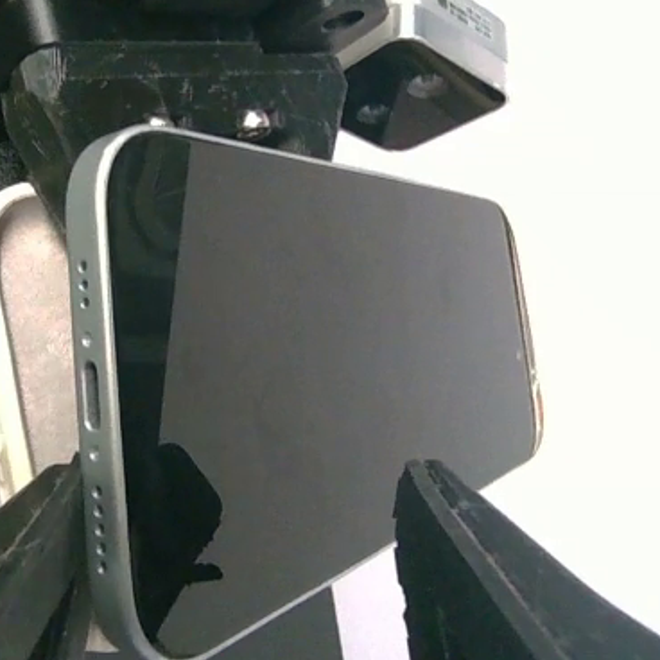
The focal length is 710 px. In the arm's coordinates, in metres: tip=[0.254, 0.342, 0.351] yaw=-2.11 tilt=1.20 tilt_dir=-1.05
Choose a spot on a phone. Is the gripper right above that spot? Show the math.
Phone: pixel (296, 327)
Spot straight below the gripper: (236, 498)
Offset right in the image ≈ 0.008 m
Offset up in the image ≈ 0.027 m
Image right, in the arm's axes = (cos(yaw), sin(yaw)) = (cos(-2.11), sin(-2.11)) = (-0.513, -0.858)
Image up, in the arm's axes = (-sin(yaw), cos(yaw)) = (0.858, -0.513)
Move = offset right * image right + offset up * image up = 0.008 * (-0.513, -0.858) + 0.027 * (0.858, -0.513) = (0.019, -0.021) m
New position = tip + move = (0.254, 0.342) + (0.019, -0.021) = (0.273, 0.321) m
Length of the move = sqrt(0.019^2 + (-0.021)^2) = 0.028 m
Lined up (within 0.02 m)? 0.028 >= 0.02, so no
